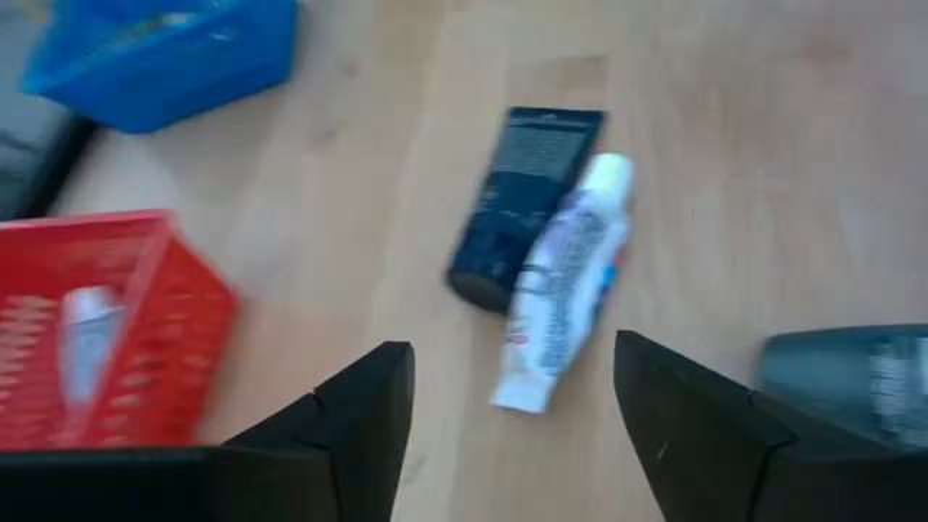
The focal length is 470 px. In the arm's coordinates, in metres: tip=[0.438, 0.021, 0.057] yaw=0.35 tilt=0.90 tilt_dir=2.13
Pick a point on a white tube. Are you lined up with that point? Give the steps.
White tube: pixel (561, 284)
Spot straight below the gripper: (536, 393)
Error right in the image ~ 0.011 m
Error up in the image ~ 0.034 m
Image right, in the arm's axes = (cos(yaw), sin(yaw)) = (cos(0.35), sin(0.35)) = (0.939, 0.343)
Image up, in the arm's axes = (-sin(yaw), cos(yaw)) = (-0.343, 0.939)
Move = error right * image right + error up * image up = 0.011 * (0.939, 0.343) + 0.034 * (-0.343, 0.939) = (-0.001, 0.036) m
Goal = tip + move = (0.438, 0.021) + (-0.001, 0.036) = (0.437, 0.057) m
Distance to move = sqrt((-0.001)**2 + 0.036**2) = 0.036 m
Lined up (within 0.02 m)? 0.036 >= 0.02, so no
